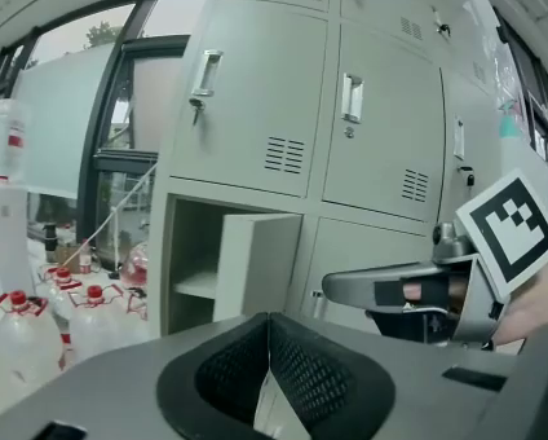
Which is further off, the surface at (352,298) or the surface at (239,110)? -> The surface at (239,110).
In this image, is the surface at (93,166) over 0.5 metres away from the camera? Yes or no? -> Yes.
The surface at (132,144) vs the surface at (191,287): is the first one farther from the camera? Yes or no? -> Yes.
If I'm looking through this camera, how far away is the surface at (394,162), in m? -> About 0.369 metres.
Estimate how far from the lens the surface at (247,177) is. Use m. -> About 0.351 metres.
For the log: distance between the surface at (247,177) and the surface at (352,298), in m? -> About 0.269 metres.
